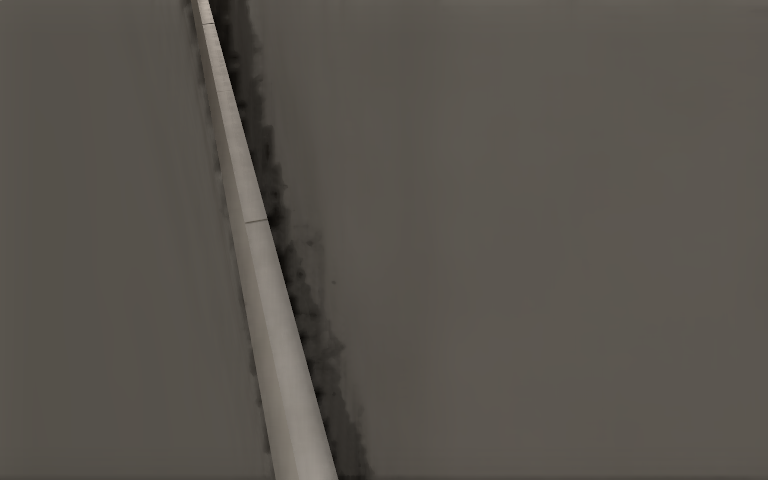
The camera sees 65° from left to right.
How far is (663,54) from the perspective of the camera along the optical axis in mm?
91

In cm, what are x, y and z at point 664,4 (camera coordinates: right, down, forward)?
(4.2, -3.5, 8.9)

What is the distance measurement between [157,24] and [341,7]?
0.371 ft

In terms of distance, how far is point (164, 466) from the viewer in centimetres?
6.7

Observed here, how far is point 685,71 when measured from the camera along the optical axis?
8.8cm

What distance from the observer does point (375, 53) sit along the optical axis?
0.803ft

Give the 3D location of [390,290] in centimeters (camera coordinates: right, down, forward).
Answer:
(0.3, 2.5, 29.8)

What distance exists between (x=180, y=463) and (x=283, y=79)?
0.522m

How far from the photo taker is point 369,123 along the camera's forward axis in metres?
0.276

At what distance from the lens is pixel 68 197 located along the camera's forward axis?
0.049 metres

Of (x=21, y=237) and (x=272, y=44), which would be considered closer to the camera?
(x=21, y=237)

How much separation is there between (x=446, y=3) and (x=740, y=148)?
0.106 m

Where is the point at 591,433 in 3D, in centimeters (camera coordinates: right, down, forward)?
(4.6, 4.3, 13.4)

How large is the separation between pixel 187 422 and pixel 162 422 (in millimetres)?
22

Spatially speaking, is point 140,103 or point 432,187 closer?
point 140,103

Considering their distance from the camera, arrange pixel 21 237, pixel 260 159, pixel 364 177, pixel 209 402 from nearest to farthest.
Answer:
pixel 21 237 → pixel 209 402 → pixel 364 177 → pixel 260 159

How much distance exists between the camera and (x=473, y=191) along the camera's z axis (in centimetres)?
17.3

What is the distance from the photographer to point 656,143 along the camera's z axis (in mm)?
97

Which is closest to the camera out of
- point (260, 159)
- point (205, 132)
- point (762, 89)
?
point (762, 89)

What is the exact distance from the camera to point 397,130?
23.5 cm

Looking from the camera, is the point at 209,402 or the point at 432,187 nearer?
the point at 209,402

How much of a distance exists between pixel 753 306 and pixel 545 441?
0.086 meters
